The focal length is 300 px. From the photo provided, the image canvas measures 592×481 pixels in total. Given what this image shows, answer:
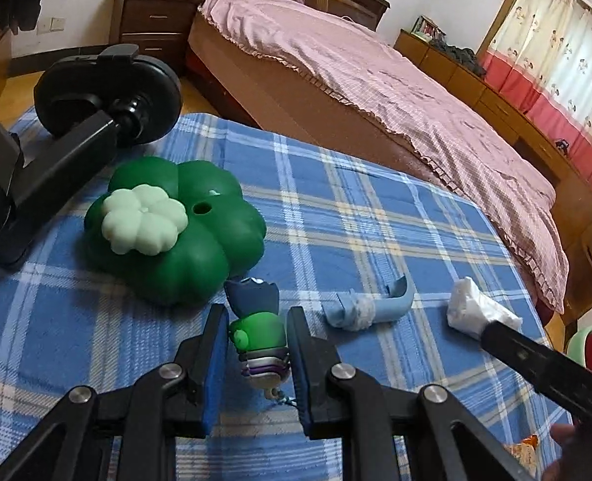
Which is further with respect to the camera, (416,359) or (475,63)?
(475,63)

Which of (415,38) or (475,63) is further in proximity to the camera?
(415,38)

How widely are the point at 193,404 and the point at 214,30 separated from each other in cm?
151.4

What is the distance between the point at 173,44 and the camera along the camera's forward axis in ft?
4.23

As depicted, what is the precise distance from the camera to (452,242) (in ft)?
0.93

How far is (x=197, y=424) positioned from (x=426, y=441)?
55mm

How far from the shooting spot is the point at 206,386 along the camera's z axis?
6.9cm

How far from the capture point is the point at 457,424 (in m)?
0.06

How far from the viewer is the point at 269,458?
0.11 meters

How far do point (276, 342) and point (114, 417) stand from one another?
0.199 ft

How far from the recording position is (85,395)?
0.182 feet

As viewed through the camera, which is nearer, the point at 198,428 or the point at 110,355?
the point at 198,428

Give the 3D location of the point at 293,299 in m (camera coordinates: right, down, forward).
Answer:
(-0.001, 0.032, 0.166)

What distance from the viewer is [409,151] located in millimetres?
737

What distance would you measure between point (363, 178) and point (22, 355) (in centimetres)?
29.5

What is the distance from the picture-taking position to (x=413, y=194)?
12.09 inches

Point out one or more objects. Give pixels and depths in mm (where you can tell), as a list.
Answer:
- blue tube (369, 312): 157 mm
- wad (480, 312): 188 mm
- green clover (176, 228): 120 mm
- black stand (33, 156)

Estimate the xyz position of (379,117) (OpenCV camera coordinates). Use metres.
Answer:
(0.238, -0.335, 0.773)
